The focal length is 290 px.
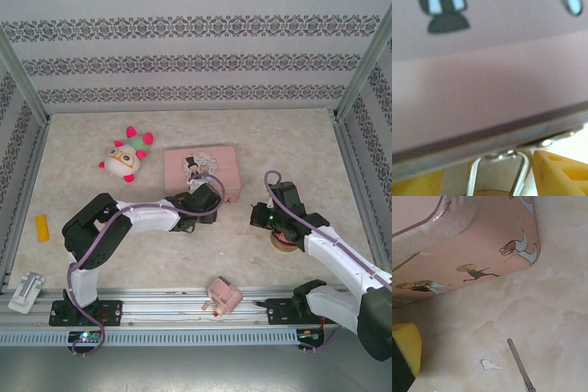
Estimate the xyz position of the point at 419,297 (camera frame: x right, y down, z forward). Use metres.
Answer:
(-0.052, 0.003, 0.229)

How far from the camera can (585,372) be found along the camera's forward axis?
0.523ft

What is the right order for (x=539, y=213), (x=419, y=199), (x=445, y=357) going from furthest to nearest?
1. (x=445, y=357)
2. (x=539, y=213)
3. (x=419, y=199)

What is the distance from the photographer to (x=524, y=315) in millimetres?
189

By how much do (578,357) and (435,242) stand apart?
102mm

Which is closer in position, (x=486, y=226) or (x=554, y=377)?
(x=486, y=226)

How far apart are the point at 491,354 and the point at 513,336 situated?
2.1 centimetres

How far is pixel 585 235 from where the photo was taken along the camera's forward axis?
6.86 inches

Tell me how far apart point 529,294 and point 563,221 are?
0.052m

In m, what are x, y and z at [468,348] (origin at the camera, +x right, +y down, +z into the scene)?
(-0.015, 0.040, 0.211)

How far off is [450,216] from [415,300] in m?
0.134

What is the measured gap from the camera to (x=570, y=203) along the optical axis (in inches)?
7.24

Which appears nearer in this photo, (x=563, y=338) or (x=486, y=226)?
(x=486, y=226)

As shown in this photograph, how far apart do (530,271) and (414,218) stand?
8.7 cm

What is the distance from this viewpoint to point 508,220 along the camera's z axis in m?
0.149

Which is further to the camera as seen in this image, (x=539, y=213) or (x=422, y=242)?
(x=539, y=213)

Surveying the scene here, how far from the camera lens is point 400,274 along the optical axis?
6.63 inches

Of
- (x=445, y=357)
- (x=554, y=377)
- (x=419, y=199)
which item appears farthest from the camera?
(x=445, y=357)

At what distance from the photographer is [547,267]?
0.186 meters

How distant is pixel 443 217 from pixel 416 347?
0.110 metres

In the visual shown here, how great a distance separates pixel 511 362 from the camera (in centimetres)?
18.9

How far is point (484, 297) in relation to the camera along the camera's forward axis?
0.690 feet

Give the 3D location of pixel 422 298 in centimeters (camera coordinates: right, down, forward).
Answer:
(-5.2, 0.4, 23.3)
